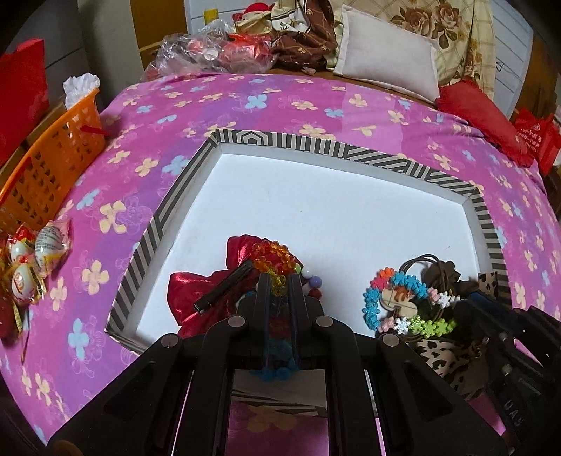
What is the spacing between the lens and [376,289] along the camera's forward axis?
0.149 m

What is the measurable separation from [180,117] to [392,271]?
0.395 m

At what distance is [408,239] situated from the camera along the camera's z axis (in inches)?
7.17

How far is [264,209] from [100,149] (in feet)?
1.163

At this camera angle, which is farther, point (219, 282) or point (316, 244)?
point (316, 244)

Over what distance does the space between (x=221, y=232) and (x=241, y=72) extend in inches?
23.10

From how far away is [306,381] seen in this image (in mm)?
121

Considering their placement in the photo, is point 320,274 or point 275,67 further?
point 275,67

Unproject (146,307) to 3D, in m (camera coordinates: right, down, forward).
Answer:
(-0.108, 0.064, 0.146)

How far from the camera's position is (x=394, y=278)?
0.150 metres

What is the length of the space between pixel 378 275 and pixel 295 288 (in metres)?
0.091

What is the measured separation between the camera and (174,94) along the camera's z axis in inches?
15.65

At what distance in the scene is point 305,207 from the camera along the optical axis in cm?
20.1

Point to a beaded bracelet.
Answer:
[277,261]

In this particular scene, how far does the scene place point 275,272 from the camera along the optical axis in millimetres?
148

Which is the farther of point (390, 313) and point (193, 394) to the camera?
point (390, 313)

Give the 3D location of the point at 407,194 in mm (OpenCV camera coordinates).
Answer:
(148, -40, 212)

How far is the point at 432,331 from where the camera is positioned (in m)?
0.111
